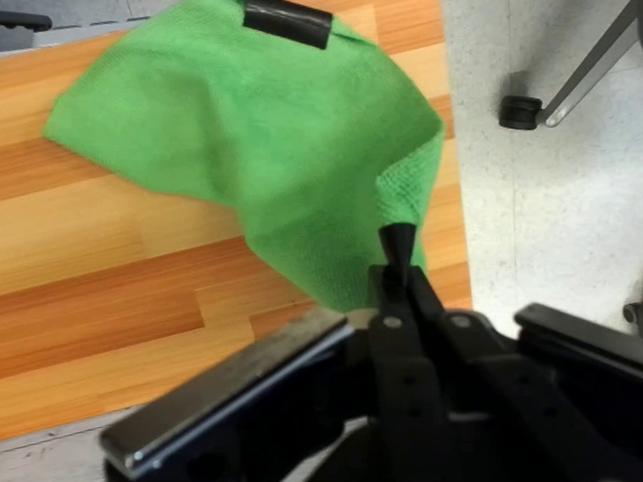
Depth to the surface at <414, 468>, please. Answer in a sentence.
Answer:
The surface at <414, 468> is at a depth of 0.07 m.
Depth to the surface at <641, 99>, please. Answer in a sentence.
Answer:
The surface at <641, 99> is at a depth of 0.95 m.
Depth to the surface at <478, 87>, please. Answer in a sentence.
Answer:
The surface at <478, 87> is at a depth of 0.90 m.
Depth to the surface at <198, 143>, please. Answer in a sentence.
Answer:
The surface at <198, 143> is at a depth of 0.29 m.
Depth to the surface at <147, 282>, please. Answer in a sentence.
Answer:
The surface at <147, 282> is at a depth of 0.35 m.
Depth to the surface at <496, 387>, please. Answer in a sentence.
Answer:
The surface at <496, 387> is at a depth of 0.10 m.
